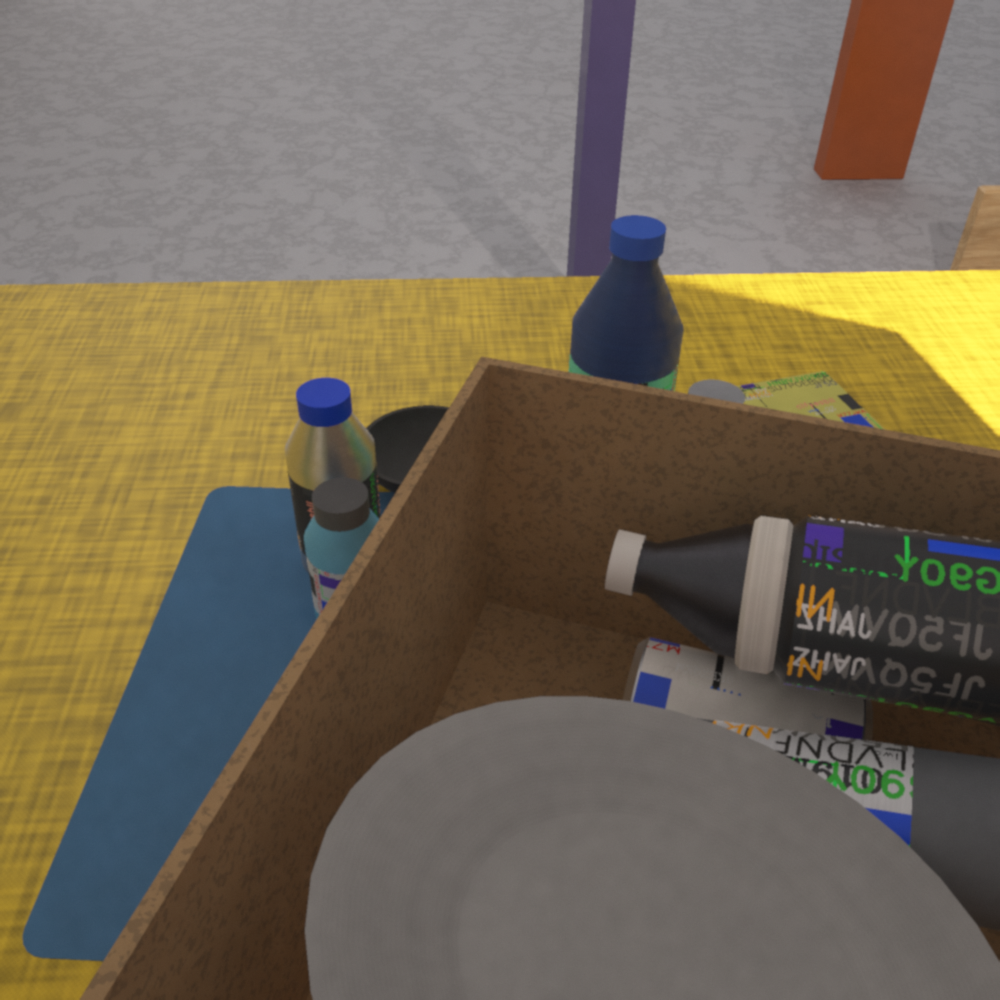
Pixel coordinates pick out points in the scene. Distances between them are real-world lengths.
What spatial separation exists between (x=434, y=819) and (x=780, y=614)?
0.498 ft

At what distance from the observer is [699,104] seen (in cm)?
311.9

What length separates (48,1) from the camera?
12.966ft

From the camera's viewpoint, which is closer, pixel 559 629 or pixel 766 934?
pixel 766 934

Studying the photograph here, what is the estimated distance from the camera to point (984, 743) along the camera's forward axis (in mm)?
518

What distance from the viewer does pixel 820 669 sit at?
14.67 inches

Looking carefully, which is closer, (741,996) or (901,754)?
(741,996)

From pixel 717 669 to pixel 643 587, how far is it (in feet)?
0.167

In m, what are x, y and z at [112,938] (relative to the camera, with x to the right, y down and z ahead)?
(-0.171, 0.194, 0.435)

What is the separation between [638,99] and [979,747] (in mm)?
2992

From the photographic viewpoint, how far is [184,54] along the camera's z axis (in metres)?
3.440

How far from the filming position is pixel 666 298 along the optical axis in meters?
0.554

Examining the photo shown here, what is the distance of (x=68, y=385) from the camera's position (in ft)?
2.521

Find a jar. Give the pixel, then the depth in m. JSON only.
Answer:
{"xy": [874, 613], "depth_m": 0.360}

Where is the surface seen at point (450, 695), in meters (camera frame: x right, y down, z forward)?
(-0.027, 0.107, 0.537)

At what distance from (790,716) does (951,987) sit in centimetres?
15.4

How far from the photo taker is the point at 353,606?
36.9cm

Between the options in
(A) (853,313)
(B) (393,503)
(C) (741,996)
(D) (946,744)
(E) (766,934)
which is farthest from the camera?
(A) (853,313)
